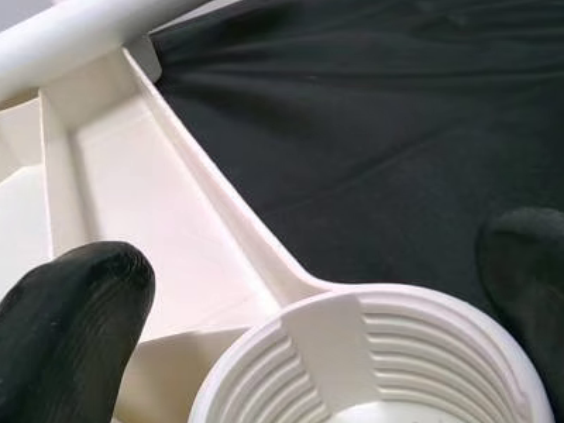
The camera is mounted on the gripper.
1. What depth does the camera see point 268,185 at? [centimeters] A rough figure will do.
23 centimetres
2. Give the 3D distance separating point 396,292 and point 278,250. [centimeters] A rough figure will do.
5 centimetres
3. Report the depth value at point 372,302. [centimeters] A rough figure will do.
10 centimetres
